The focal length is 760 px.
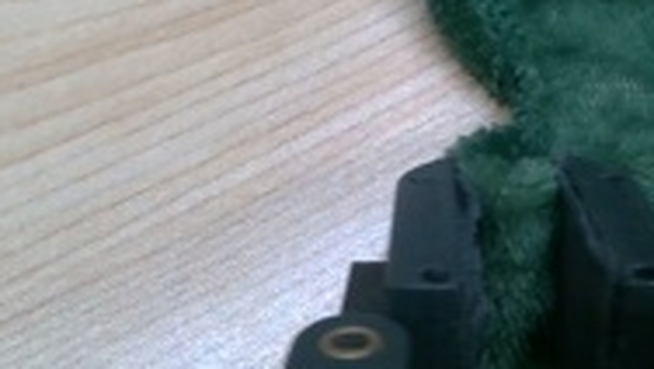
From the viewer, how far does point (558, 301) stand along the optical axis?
0.086 meters

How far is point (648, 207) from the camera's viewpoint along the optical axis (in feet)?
0.264

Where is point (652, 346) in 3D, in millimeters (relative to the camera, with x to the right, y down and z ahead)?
(32, 16, 70)

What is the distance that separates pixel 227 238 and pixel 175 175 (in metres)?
0.013

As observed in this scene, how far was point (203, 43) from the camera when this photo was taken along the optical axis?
126mm

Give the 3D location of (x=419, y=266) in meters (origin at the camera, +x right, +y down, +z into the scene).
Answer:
(0.010, 0.008, 0.076)

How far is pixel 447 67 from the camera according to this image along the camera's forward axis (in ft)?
0.406

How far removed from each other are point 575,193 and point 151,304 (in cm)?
6.1

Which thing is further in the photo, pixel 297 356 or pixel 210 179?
pixel 210 179

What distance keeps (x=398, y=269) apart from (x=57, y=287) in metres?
0.058

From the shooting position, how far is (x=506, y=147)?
9.5 cm

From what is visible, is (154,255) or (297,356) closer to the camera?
(297,356)

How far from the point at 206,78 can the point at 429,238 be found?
0.188 ft

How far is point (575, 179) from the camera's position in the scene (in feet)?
0.286

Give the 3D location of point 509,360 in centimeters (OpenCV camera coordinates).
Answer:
(2.1, 2.1, 8.6)

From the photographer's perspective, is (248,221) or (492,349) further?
(248,221)

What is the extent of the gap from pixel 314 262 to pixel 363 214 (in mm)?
10

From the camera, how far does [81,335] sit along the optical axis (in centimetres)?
11.0

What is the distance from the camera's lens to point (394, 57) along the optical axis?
0.409 feet

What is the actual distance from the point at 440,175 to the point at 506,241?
1.2 centimetres

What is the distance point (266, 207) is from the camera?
11.6 cm
